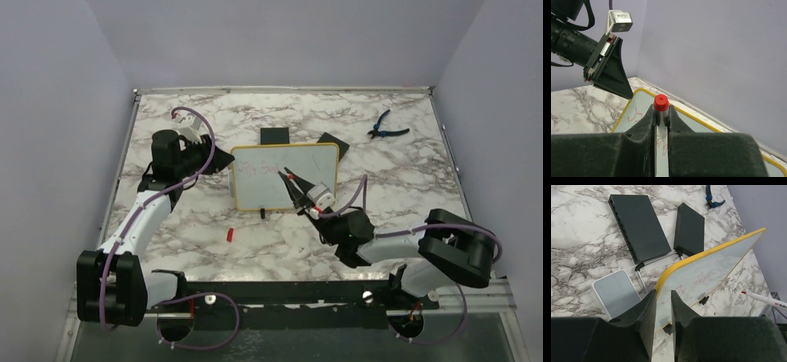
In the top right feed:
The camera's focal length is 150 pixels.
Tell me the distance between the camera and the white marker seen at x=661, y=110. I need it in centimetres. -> 10.3 cm
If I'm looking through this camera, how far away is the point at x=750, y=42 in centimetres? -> 55.8 cm
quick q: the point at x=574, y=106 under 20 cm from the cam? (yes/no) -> No
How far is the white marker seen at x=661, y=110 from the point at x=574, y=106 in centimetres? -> 51.7 cm
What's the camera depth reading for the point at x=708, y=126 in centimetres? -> 24.9 cm
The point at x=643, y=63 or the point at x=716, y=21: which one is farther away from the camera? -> The point at x=643, y=63
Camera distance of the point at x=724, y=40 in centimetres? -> 60.7 cm
